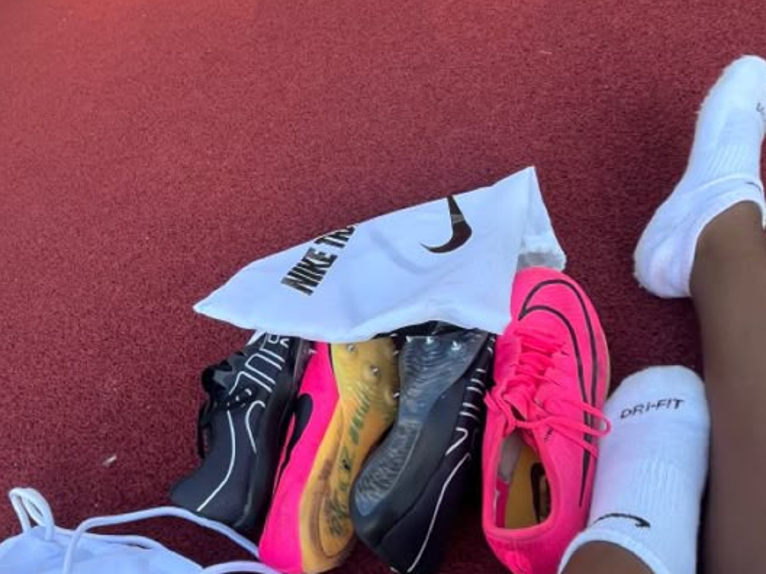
What is the Euclidean distance between the white ankle sock at (x=655, y=495) and the white and black spike shoe at (x=424, y=450)?
1) 22.2 cm
2) 15.7 cm
Answer: 2
The white ankle sock at (x=655, y=495) vs point (x=212, y=486), which is nearer the lens?
1) the white ankle sock at (x=655, y=495)
2) point (x=212, y=486)
Answer: 1
What depth would a depth sensor at the camera report for the white and black spike shoe at (x=424, y=450)?
1) 23.1 cm
2) 14.4 cm
3) 59.3 cm
4) 37.0 cm
Answer: 3
Need to know the nearer one: point (x=614, y=241) or point (x=354, y=329).
1) point (x=614, y=241)
2) point (x=354, y=329)
Answer: 2
I want to know how far point (x=212, y=486) is from point (x=354, y=329).
1) 33.1 cm
2) 16.4 cm
Answer: 2
